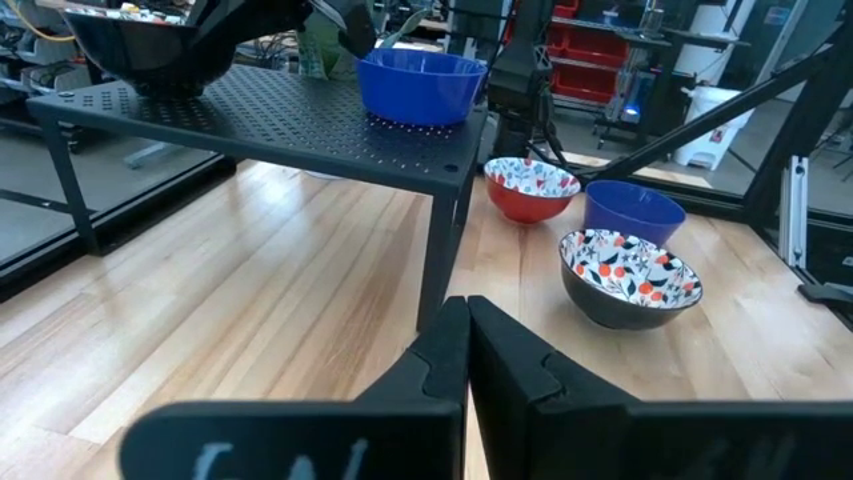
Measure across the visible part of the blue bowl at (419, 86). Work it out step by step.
True size ≈ 10.0 cm
Edge pixels: (358, 80), (475, 94)
Apparent size = sqrt((475 - 358)^2 + (94 - 80)^2) = 118 px
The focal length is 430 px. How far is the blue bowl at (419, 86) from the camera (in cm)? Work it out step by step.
Depth = focal length * true size / apparent size = 430 * 10.0 / 118 = 36.4 cm
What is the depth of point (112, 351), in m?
0.296
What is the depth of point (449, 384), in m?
0.064
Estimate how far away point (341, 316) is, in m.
0.356
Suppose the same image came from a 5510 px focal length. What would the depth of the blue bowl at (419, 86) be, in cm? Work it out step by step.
Depth = focal length * true size / apparent size = 5510 * 10.0 / 118 = 466.9 cm
